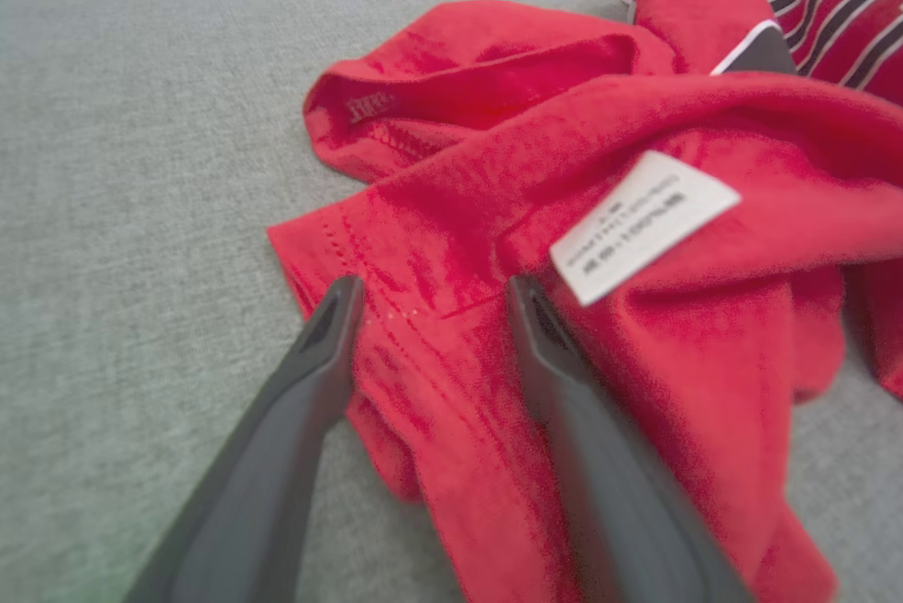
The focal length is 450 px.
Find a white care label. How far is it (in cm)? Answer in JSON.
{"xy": [643, 223], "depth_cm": 7.9}
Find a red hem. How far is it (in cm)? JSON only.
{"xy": [413, 346], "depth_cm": 9.5}
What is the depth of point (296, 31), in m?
0.173
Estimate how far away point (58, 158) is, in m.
0.116
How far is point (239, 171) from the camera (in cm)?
12.0
